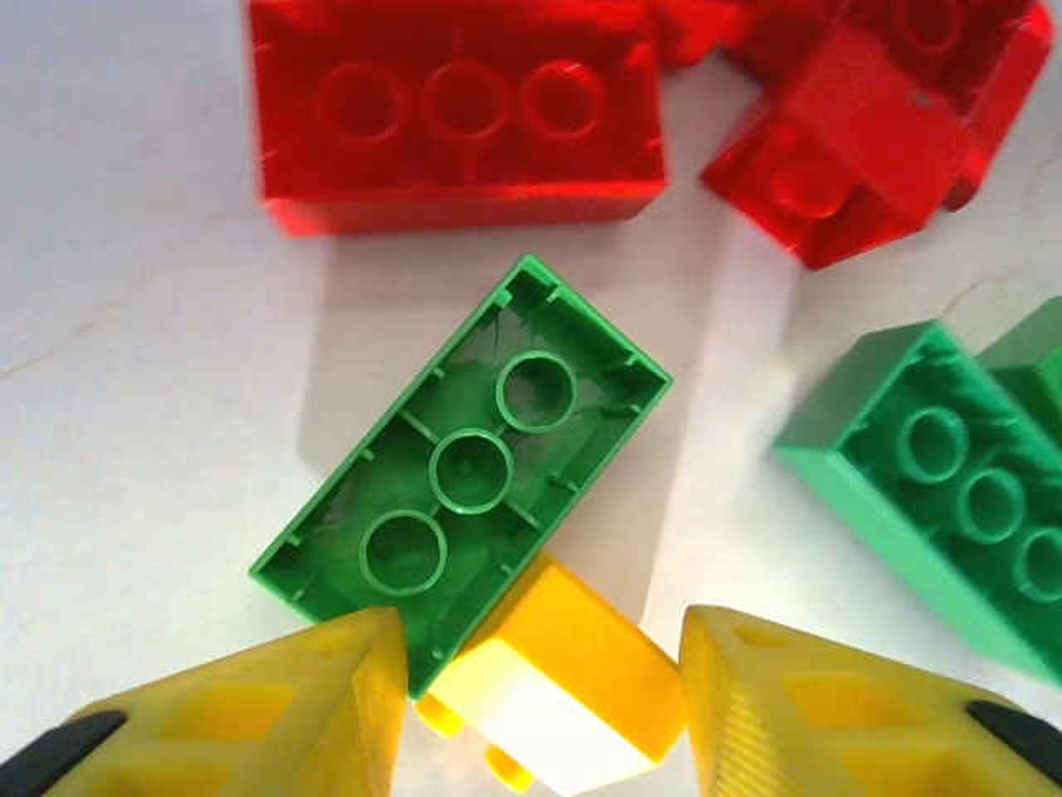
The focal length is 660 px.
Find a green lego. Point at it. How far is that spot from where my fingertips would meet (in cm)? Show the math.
Where the fingertips would meet: pixel (542, 640), depth ≈ 9.4 cm
Green lego: pixel (458, 485), depth ≈ 10.6 cm
Forward = object depth - fingertip depth = 10.6 - 9.4 = 1.2 cm
Right of the fingertips ≈ -1.3 cm
Down from the fingertips ≈ -2.1 cm
Straight-line distance = √(forward² + right² + down²) = √(1.2² + (-1.3)² + (-2.1)²) = 2.7 cm
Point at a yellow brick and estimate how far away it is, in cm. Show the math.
Location: (573, 696)
Edges: (478, 630), (648, 769)
Apparent size = √((648 - 478)² + (769 - 630)²) = 220 px
Actual size ≈ 3.1 cm
Depth = focal length · actual size / apparent size = 660 · 3.1 / 220 = 9.3 cm
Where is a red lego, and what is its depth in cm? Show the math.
Location: (410, 112)
Edges: (258, 119), (657, 98)
Apparent size = √((657 - 258)² + (119 - 98)²) = 400 px
Actual size ≈ 6.3 cm
Depth = focal length · actual size / apparent size = 660 · 6.3 / 400 = 10.4 cm
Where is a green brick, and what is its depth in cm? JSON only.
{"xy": [1023, 361], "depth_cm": 12.8}
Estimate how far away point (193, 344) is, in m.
0.11
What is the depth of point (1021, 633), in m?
0.11
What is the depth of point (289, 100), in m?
0.10
